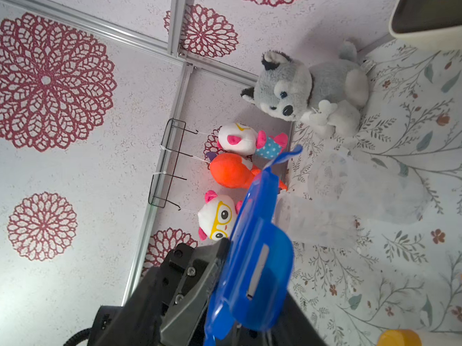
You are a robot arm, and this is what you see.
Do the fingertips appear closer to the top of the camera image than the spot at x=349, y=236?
no
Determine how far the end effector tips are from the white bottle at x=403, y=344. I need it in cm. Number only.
23.7
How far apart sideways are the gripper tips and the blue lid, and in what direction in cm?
1.5 right
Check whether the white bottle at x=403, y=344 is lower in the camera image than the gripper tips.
yes
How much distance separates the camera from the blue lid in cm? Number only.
7.8
